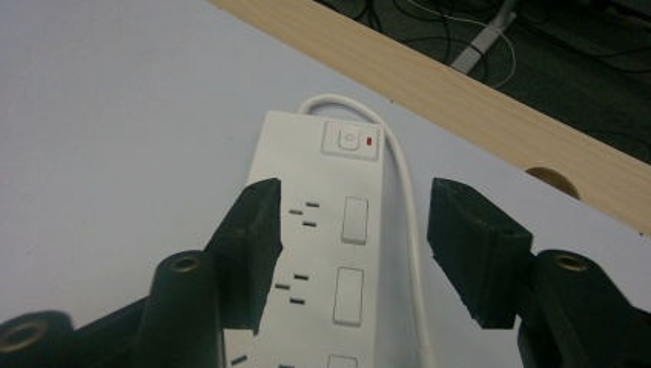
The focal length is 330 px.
the main button located at 349,140 range from camera:
225 millimetres.
the spot at pixel 303,152 distance from viewpoint:
220 millimetres.
the spot at pixel 447,175 or the spot at pixel 590,344 in front:
The spot at pixel 590,344.
range the main button located at 349,140 to the spot at pixel 447,175:
81 millimetres.
d(the spot at pixel 303,152, the spot at pixel 352,284):
90 millimetres.
the spot at pixel 292,223 distance from viewpoint:
195 millimetres.
